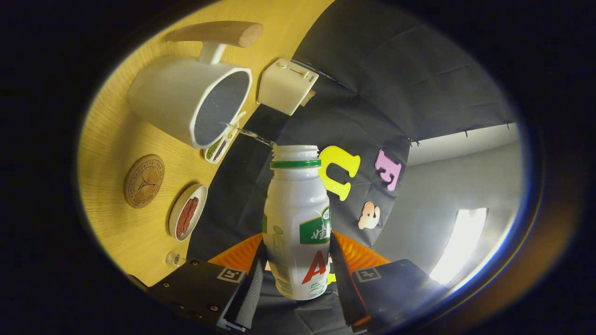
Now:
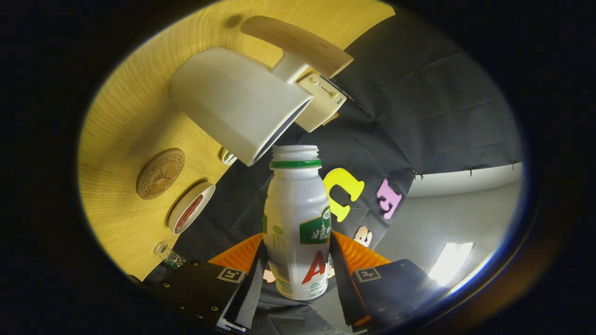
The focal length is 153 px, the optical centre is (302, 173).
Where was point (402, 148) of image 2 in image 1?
[391, 118]
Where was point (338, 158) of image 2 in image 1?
[328, 136]
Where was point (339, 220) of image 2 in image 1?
[342, 199]
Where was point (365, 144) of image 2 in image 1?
[353, 119]
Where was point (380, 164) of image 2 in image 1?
[372, 135]
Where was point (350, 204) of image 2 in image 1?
[350, 180]
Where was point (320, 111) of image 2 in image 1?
[295, 92]
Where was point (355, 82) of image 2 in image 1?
[328, 60]
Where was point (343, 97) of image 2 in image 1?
[315, 75]
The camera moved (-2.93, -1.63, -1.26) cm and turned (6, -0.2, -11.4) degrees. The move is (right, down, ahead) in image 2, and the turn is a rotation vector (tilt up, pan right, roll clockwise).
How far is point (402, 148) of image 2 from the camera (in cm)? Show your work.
Same point in image 1: (391, 118)
Lens distortion: too large to triangulate
Depth: about 121.2 cm
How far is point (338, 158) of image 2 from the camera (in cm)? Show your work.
Same point in image 1: (328, 136)
Lens distortion: too large to triangulate
Depth: about 97.7 cm
